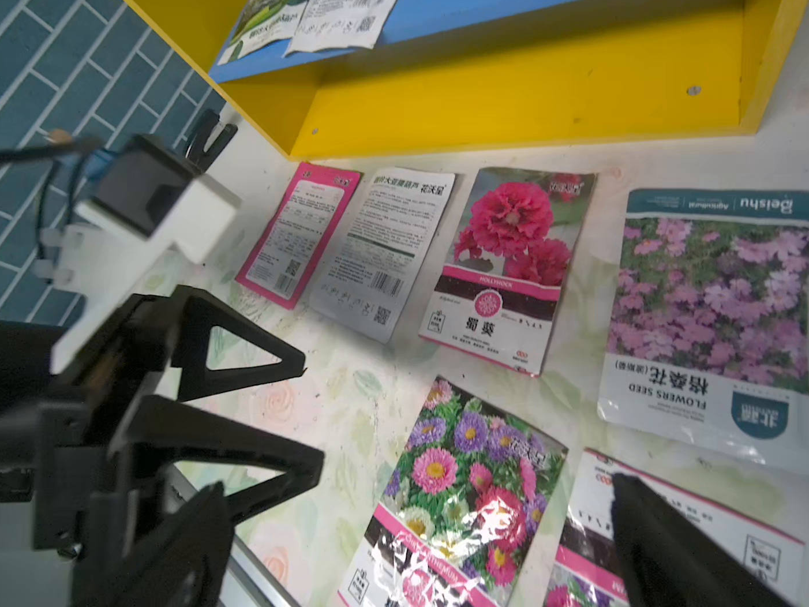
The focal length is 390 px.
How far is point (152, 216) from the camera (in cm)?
14.4
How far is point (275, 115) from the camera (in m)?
0.514
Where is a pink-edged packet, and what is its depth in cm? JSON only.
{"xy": [283, 262], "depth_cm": 47.5}
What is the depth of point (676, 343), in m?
0.264
